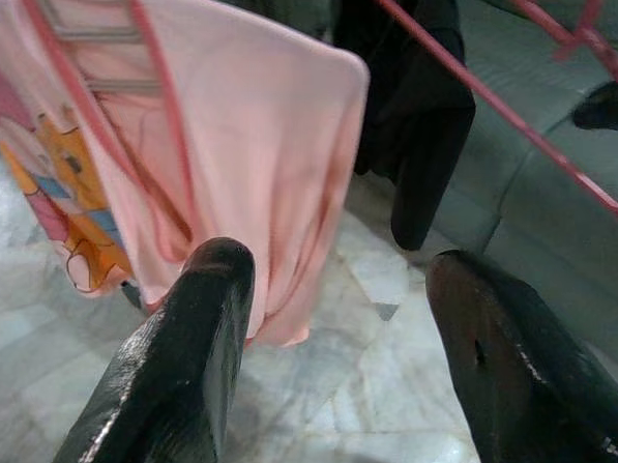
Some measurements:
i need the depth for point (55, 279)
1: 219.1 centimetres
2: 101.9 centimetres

2

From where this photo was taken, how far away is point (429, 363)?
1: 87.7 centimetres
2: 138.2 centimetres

1

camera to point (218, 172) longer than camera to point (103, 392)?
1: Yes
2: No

1

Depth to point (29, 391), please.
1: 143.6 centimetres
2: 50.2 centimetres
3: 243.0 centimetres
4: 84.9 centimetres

4

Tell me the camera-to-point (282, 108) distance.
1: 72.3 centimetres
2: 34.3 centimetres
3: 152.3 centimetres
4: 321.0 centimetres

2

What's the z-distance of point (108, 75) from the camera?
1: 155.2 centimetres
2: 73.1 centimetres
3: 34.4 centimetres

3

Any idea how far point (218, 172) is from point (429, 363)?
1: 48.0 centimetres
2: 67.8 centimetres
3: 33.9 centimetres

2

